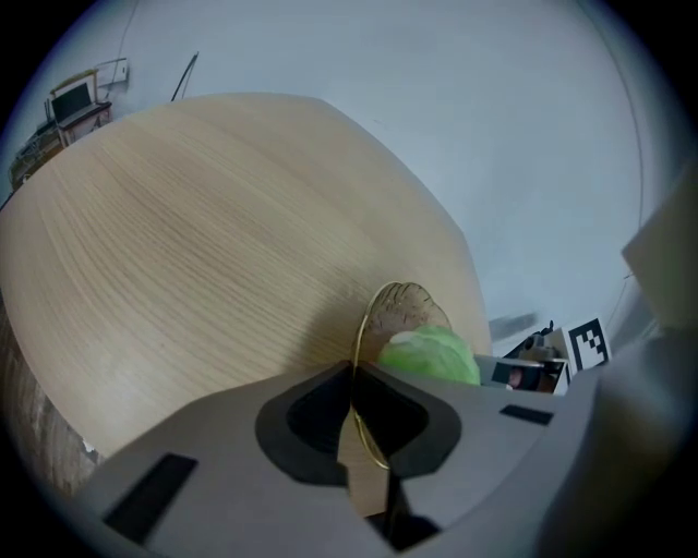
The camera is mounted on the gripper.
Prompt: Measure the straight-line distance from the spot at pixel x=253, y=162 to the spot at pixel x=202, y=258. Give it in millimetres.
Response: 146 mm

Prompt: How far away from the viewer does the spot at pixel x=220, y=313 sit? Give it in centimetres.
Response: 9.7 cm

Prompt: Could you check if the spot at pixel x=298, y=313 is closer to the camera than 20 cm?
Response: Yes

